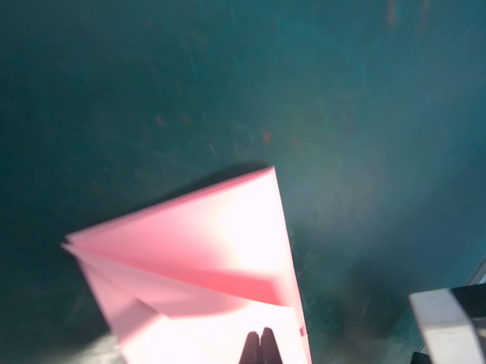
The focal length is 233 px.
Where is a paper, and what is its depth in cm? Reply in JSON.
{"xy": [205, 265], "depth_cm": 11.6}
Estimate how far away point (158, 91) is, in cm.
9.7
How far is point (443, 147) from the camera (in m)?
0.231
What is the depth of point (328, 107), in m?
0.146
